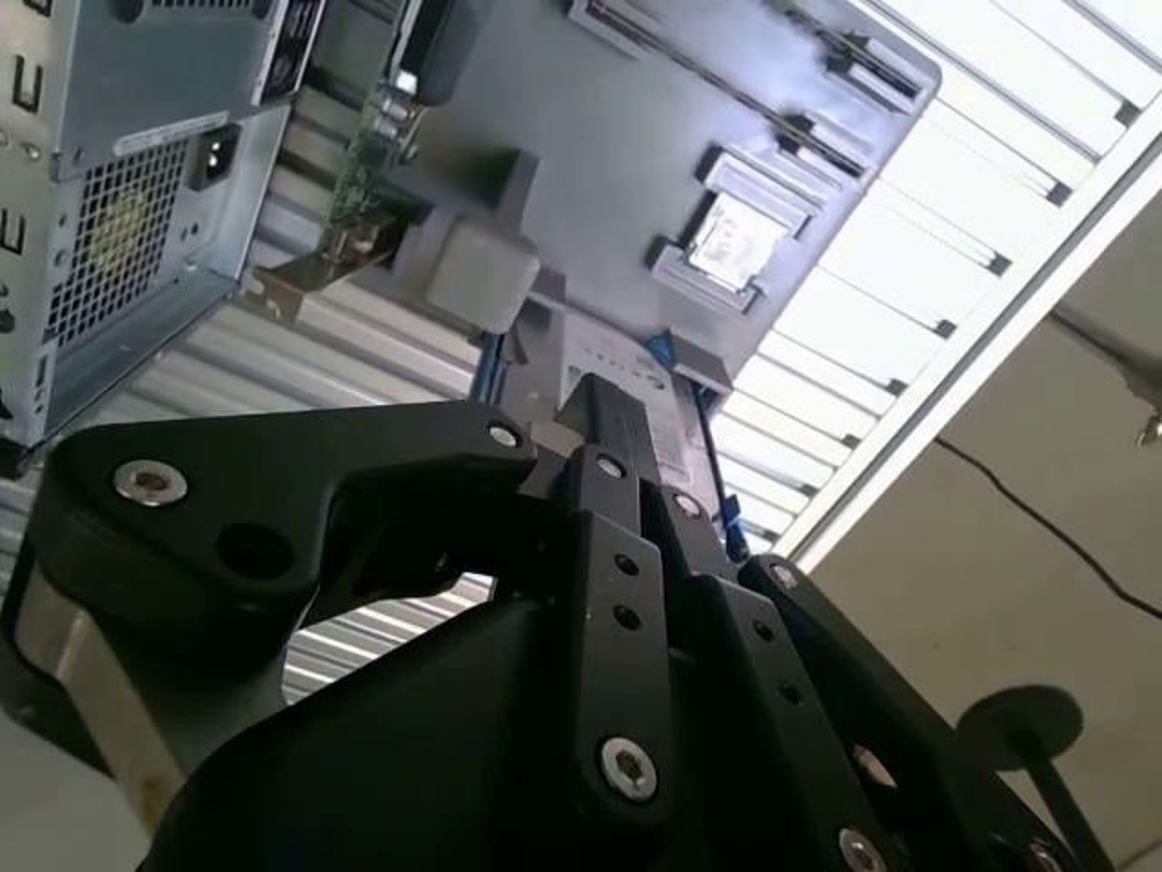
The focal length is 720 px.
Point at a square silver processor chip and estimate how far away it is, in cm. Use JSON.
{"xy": [736, 240], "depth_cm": 33.4}
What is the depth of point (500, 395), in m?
0.261
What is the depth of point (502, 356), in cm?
28.6
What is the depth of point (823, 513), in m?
0.442
